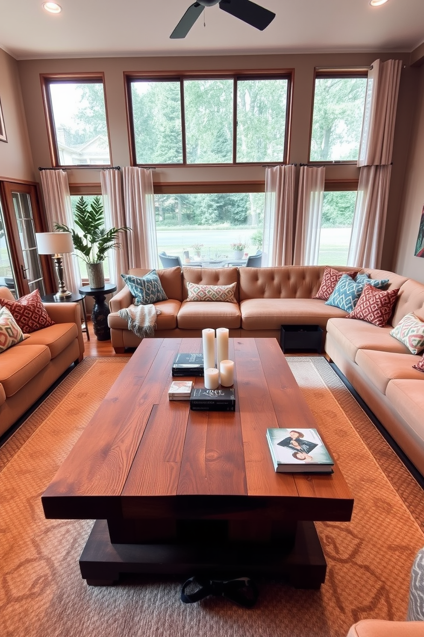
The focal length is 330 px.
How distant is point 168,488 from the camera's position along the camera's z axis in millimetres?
1192

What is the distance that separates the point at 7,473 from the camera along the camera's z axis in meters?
1.97

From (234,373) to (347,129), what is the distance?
398 cm

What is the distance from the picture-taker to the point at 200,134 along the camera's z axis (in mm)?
4340

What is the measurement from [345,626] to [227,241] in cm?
423

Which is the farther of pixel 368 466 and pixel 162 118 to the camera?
pixel 162 118

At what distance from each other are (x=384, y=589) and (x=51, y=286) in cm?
480

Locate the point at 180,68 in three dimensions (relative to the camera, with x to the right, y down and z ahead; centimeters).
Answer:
(-39, -308, 405)

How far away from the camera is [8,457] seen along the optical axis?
2.09m

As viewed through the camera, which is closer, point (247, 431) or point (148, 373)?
point (247, 431)

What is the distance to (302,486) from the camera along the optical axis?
1.19m

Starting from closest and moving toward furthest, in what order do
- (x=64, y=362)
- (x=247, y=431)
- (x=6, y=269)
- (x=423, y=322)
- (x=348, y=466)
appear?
(x=247, y=431), (x=348, y=466), (x=423, y=322), (x=64, y=362), (x=6, y=269)

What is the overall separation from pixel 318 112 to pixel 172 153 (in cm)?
197

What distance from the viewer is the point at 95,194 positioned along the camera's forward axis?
14.7 ft

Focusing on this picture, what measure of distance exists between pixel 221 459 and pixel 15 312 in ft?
7.93

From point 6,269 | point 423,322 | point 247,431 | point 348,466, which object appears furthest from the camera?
point 6,269

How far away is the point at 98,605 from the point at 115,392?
92 cm

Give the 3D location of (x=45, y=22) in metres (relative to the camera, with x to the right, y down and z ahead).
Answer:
(-1.64, -2.92, 3.24)

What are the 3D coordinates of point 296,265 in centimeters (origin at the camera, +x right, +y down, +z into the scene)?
(114, -71, 443)

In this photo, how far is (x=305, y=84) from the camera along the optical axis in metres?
4.09

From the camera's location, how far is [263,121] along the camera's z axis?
4.31 m

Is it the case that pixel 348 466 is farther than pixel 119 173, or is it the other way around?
pixel 119 173

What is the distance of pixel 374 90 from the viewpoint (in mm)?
3963
